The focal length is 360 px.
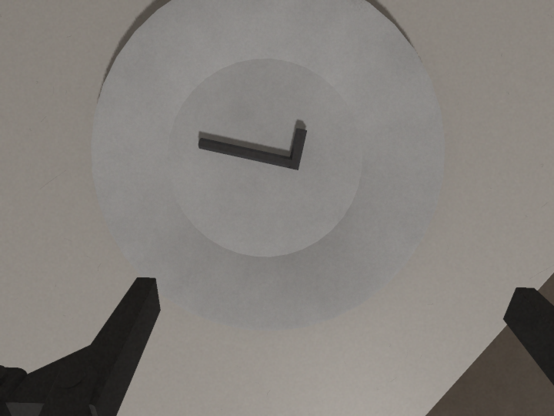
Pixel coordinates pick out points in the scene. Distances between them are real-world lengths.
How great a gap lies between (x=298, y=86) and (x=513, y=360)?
0.638 metres

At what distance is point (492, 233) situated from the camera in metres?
0.261

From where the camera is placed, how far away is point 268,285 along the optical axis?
0.269 metres

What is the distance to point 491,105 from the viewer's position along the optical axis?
0.827ft

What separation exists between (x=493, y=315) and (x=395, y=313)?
70mm

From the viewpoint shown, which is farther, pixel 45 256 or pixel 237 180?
pixel 45 256

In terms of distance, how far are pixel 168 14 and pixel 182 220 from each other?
0.146m

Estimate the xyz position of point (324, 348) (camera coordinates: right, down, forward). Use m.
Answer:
(0.037, 0.109, 0.281)

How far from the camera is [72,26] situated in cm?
27.1

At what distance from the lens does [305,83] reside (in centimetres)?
25.7

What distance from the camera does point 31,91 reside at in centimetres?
27.9

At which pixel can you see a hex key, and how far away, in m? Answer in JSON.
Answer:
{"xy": [260, 154], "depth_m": 0.258}

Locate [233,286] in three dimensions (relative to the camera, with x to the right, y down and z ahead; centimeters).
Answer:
(-3.3, 5.8, 27.0)

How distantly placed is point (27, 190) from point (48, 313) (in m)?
0.102

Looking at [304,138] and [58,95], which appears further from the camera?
[58,95]

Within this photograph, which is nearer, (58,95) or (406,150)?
(406,150)

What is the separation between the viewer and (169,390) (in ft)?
0.970

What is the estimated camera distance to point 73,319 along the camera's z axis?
0.972ft
